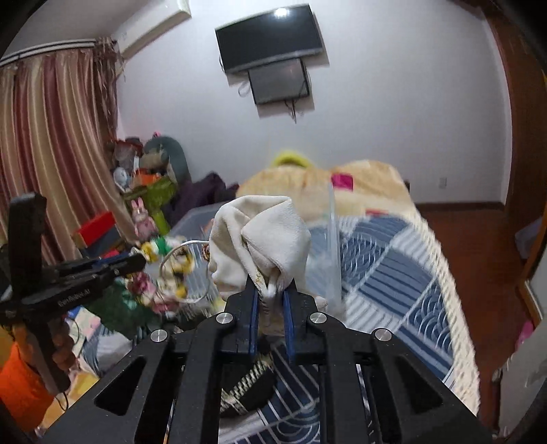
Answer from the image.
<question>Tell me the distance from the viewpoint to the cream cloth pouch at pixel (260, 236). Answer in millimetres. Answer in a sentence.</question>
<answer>The z-distance from the camera to the cream cloth pouch at pixel (260, 236) is 105mm.</answer>
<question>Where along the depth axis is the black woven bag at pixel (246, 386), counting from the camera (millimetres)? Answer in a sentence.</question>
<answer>The depth of the black woven bag at pixel (246, 386) is 136mm.</answer>
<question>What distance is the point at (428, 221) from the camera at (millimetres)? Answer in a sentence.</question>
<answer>From the viewpoint of this photo, the point at (428, 221) is 1326mm away.</answer>
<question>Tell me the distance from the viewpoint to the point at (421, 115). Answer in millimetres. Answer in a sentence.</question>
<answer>The photo places the point at (421, 115) at a depth of 1080mm.</answer>
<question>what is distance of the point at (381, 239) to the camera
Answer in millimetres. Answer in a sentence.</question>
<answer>The point at (381, 239) has a depth from the camera of 253mm.</answer>
